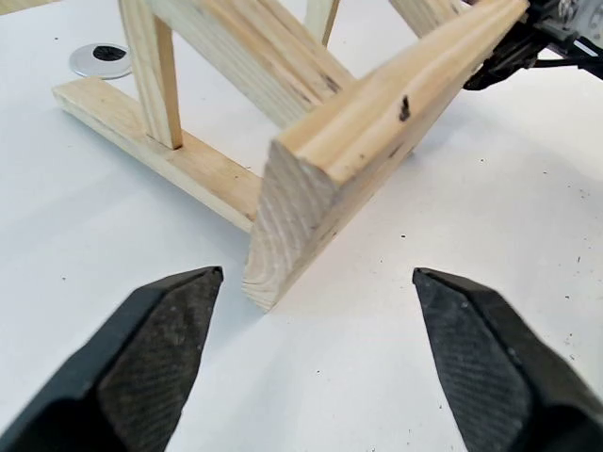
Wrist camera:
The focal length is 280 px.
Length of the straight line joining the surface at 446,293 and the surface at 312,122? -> 0.057 metres
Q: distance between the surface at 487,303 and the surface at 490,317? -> 0.005 metres
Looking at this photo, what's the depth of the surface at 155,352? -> 0.063 metres
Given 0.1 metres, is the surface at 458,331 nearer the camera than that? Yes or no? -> Yes
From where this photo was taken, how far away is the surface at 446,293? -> 0.077 metres
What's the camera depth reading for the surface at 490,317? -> 0.062 metres
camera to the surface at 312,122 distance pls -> 0.073 metres
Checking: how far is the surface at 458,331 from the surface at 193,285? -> 0.070 metres
